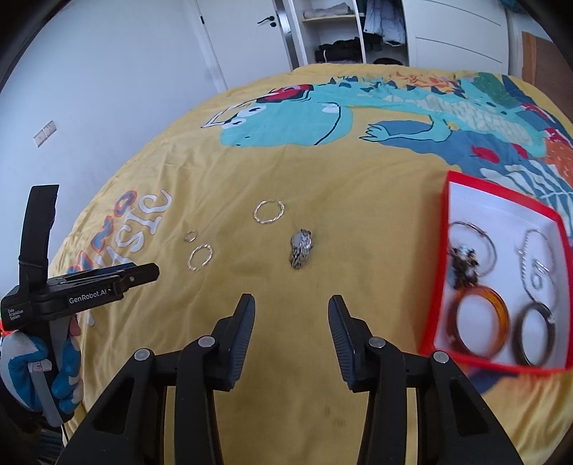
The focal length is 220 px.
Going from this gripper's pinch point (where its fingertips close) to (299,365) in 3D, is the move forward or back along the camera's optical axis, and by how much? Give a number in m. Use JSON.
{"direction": "forward", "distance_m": 0.036}

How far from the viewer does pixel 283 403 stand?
0.15 meters

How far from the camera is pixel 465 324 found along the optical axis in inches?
5.61

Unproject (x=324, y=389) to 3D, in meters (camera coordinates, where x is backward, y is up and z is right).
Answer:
(-0.147, -0.116, 0.027)

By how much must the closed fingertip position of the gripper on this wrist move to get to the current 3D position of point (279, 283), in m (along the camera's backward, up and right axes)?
(-0.090, -0.003, -0.013)

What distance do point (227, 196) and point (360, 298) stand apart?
0.777 ft

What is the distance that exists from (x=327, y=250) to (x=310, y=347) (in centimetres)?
9.9

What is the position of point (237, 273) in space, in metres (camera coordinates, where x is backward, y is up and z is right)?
(-0.237, -0.032, -0.060)

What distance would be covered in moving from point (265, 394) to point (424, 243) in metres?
0.21

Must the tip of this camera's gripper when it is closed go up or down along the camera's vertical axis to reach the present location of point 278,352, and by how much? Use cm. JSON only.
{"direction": "down", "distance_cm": 5.8}

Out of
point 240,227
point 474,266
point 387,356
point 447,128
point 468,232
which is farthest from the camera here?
point 447,128

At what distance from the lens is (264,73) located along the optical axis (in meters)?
1.55

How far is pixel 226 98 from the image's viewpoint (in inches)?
31.65

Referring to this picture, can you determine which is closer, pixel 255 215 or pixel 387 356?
pixel 387 356

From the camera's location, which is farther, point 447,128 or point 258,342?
point 447,128

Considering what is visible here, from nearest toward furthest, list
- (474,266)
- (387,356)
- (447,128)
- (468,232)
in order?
(387,356) < (474,266) < (468,232) < (447,128)

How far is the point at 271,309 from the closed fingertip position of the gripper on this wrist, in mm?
81

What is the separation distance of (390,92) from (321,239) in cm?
54.6

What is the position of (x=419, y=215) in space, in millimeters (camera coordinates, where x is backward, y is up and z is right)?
(-219, 32, 145)

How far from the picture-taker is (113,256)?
296 mm

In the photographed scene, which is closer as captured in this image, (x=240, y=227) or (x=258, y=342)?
(x=258, y=342)

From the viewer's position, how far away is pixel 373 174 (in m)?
0.28

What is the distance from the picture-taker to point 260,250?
0.25 meters

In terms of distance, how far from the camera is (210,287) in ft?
0.76

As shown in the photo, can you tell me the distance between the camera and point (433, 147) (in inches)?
11.19

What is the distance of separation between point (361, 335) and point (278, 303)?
0.14m

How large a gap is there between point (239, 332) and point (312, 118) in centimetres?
46.4
